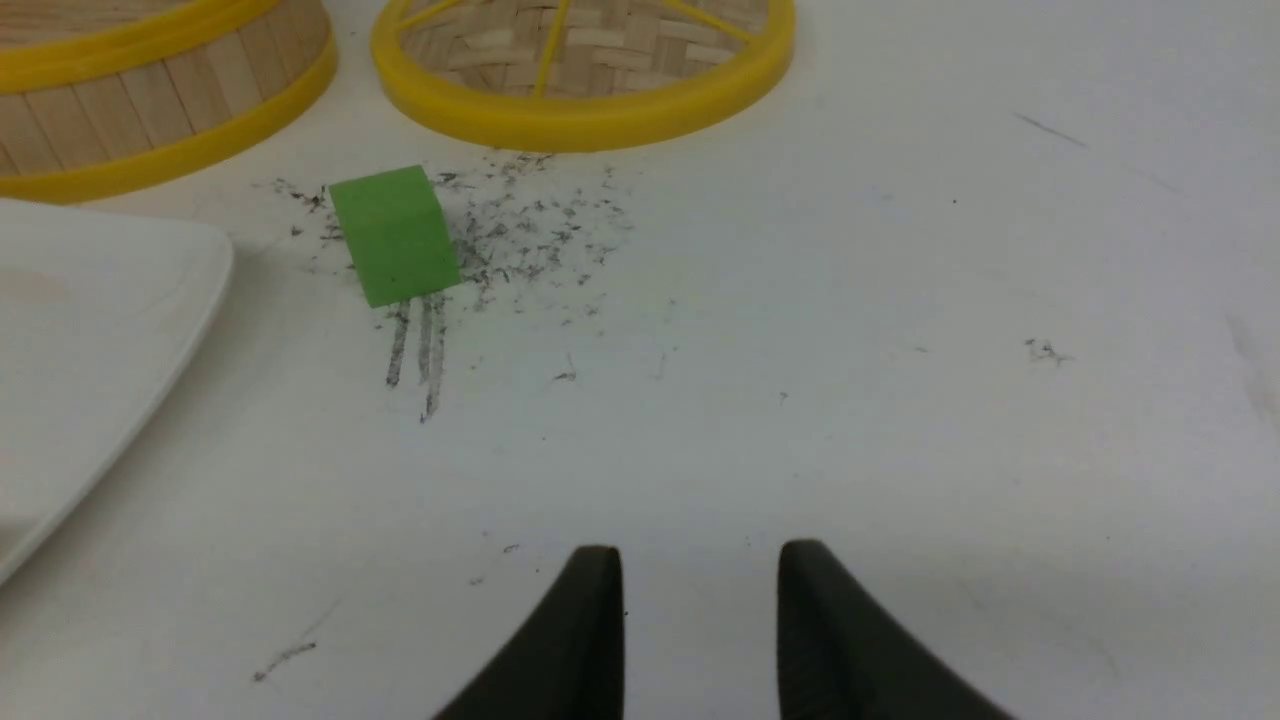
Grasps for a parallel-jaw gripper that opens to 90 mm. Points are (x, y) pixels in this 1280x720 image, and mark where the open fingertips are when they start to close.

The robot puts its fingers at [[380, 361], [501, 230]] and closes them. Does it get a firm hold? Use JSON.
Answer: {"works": false, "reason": "slips"}

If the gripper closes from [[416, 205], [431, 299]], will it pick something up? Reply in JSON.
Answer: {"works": true}

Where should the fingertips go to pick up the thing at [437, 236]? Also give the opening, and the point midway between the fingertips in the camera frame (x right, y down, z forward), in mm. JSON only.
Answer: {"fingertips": [[325, 274], [472, 234]], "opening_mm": 57, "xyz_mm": [-98, -46, 346]}

